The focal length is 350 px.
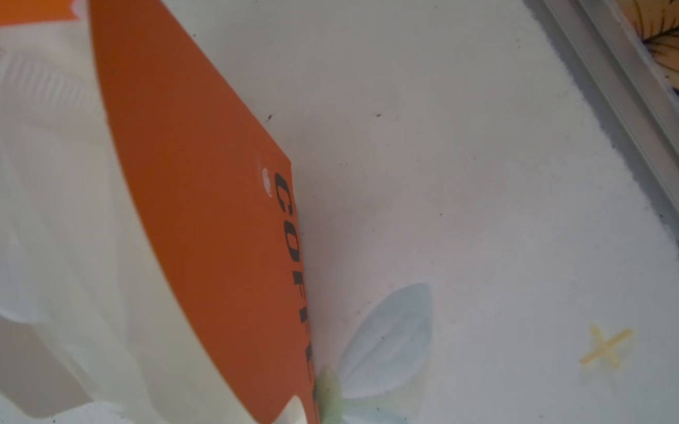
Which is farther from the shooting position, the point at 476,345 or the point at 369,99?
the point at 369,99

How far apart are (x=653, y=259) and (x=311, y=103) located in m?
0.171

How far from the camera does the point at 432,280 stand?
17.3 cm

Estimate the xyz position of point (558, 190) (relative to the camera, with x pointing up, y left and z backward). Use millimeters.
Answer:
(8, -101, -181)

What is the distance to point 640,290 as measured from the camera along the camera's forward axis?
0.171 m

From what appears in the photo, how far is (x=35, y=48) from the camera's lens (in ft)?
0.229

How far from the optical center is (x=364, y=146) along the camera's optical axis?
0.187 meters

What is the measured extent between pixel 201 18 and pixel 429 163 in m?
0.149

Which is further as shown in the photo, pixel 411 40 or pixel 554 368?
pixel 411 40

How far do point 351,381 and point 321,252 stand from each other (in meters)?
0.060

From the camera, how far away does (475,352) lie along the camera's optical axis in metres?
0.166

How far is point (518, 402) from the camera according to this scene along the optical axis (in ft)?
0.530

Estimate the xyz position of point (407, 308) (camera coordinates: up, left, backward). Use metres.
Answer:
(-0.044, -0.032, -0.170)

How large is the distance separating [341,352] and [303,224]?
6.2 cm

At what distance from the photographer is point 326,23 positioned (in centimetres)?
20.1

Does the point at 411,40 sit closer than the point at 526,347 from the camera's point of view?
No

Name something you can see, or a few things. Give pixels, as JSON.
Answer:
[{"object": "orange COFFEE filter pack", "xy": [181, 197]}]

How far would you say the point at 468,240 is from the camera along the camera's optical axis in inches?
6.96
